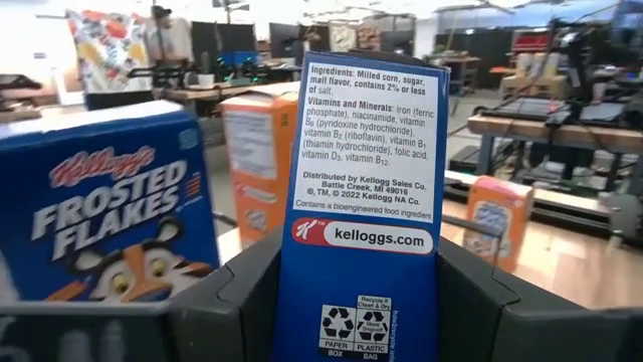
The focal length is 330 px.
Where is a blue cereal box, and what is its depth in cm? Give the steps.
Pixel: (358, 301)
Edge pixels: (286, 205), (441, 212)
Span in the image = √((441 − 286)² + (212 − 205)²) = 155 px
True span ≈ 4.0 cm
Distance = focal length × true span / span in the image = 330 × 4.0 / 155 = 8.5 cm
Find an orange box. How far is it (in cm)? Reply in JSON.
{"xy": [500, 199], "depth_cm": 43.7}
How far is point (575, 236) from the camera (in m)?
0.552
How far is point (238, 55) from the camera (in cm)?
378.1
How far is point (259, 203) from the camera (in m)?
0.186
